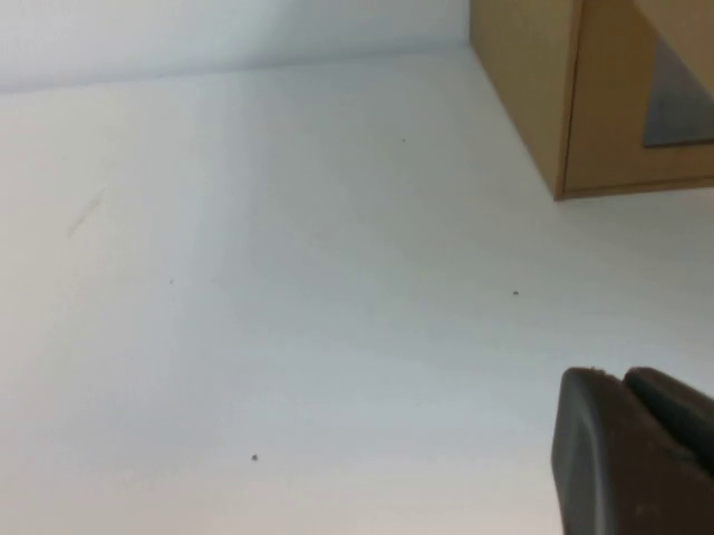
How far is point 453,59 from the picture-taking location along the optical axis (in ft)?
2.052

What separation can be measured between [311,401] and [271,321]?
0.216 feet

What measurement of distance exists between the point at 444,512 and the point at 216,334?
0.160m

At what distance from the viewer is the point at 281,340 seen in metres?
0.354

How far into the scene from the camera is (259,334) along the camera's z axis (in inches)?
14.15

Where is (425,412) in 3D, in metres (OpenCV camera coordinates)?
(0.030, 0.062, 0.303)

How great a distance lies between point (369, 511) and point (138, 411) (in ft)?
0.417

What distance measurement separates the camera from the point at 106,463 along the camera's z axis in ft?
0.995

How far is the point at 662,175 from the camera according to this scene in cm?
41.4

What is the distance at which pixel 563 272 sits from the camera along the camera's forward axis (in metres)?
0.369

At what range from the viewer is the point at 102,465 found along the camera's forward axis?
30.3cm

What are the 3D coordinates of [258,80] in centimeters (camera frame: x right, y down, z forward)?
(-9.4, -18.4, 64.4)

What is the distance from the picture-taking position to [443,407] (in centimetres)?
30.4

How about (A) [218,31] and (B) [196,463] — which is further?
(A) [218,31]

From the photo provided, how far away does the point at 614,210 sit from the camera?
409 mm

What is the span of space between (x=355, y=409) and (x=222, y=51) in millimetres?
438

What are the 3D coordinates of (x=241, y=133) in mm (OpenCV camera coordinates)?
(-95, -117, 557)

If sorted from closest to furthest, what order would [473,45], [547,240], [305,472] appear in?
1. [305,472]
2. [547,240]
3. [473,45]

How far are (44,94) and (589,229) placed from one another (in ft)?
1.825

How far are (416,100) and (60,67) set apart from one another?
34.0 centimetres

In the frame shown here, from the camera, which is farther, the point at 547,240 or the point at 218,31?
the point at 218,31

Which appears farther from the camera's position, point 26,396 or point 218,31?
point 218,31

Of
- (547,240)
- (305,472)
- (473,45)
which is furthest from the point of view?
(473,45)
